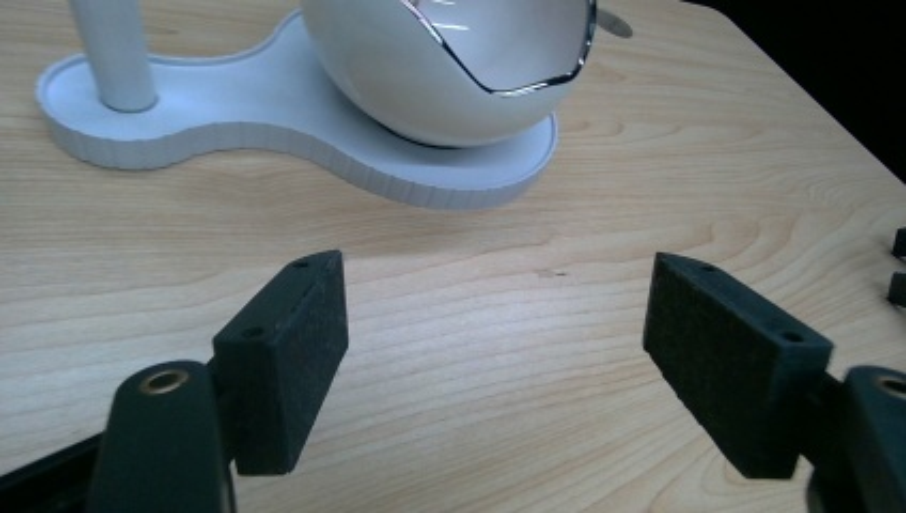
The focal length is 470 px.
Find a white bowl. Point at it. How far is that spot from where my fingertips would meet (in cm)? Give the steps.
Where the fingertips would meet: at (492, 287), depth ≈ 11.4 cm
White bowl: at (458, 69), depth ≈ 17.0 cm
Ahead = object depth - fingertip depth = 17.0 - 11.4 = 5.6 cm
Right of the fingertips ≈ -0.8 cm
Down from the fingertips ≈ -7.6 cm
Distance = √(ahead² + right² + down²) = √(5.6² + (-0.8)² + (-7.6)²) = 9.5 cm
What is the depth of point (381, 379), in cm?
17.3
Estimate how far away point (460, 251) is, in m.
0.221
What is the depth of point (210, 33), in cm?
25.1
